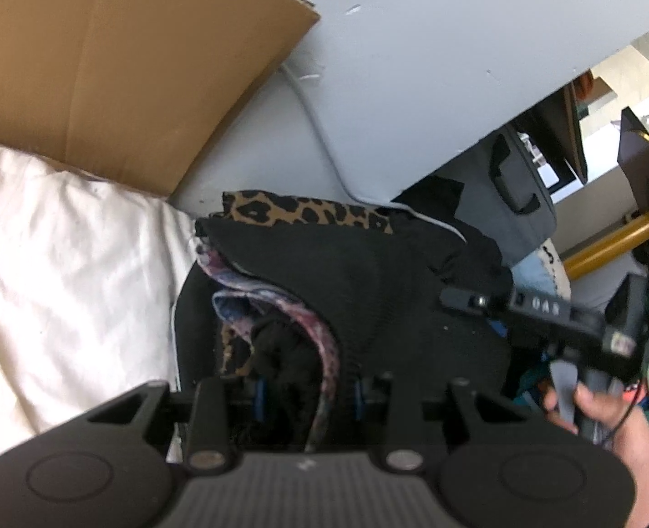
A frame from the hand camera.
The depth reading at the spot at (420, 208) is 46cm.
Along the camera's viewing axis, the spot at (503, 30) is 17cm out.
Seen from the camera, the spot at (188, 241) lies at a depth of 24cm.
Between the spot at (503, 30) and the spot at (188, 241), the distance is 29cm.
